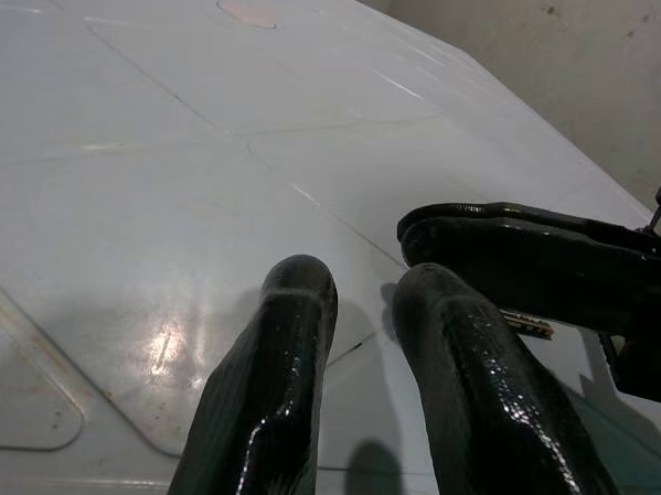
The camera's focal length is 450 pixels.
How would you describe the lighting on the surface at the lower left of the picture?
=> Dim, with a bright reflected glare
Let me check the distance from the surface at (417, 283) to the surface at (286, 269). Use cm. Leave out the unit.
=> 3.0
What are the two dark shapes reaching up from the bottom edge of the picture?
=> Black gripper fingers
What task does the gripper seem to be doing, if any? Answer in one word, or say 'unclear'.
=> Unclear
